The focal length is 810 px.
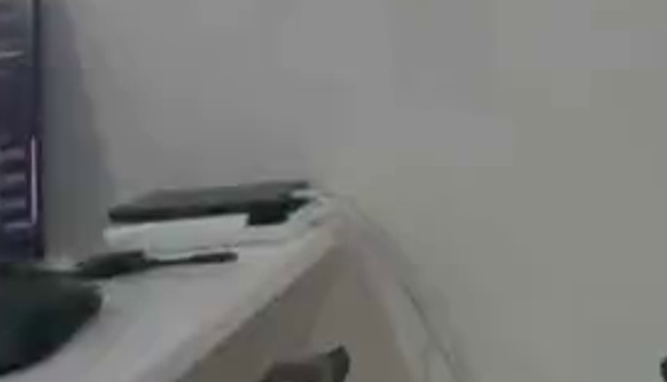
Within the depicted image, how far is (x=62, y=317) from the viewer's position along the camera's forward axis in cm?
49.1

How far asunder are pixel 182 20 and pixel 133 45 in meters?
0.053

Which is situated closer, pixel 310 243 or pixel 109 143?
pixel 310 243

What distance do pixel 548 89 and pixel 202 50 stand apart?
299 mm

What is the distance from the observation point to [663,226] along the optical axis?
0.589 m

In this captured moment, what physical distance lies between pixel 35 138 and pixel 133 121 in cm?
7.9

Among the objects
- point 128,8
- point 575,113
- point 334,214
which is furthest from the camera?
point 128,8

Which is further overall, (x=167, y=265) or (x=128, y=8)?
(x=128, y=8)

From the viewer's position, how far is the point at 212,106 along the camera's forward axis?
2.369 ft

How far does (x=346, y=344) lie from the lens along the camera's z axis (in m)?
0.703

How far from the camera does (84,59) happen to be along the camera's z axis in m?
0.765

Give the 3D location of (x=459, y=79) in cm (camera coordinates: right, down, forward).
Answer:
(10.1, -8.9, 63.5)

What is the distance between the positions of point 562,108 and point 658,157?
8.2 centimetres

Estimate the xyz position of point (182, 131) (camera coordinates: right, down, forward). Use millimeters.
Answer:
(-127, -53, 736)

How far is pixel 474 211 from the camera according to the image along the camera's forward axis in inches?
25.40

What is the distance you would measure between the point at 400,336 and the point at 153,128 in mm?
284

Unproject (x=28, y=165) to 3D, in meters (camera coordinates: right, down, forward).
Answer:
(-0.252, -0.022, 0.738)

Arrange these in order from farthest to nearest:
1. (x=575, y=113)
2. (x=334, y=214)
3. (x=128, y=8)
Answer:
1. (x=128, y=8)
2. (x=334, y=214)
3. (x=575, y=113)

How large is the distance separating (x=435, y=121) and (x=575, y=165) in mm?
117

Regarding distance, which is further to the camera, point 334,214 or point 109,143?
point 109,143

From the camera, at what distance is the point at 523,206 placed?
0.629 m

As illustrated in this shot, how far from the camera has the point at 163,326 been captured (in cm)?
48.6

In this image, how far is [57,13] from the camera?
2.524ft
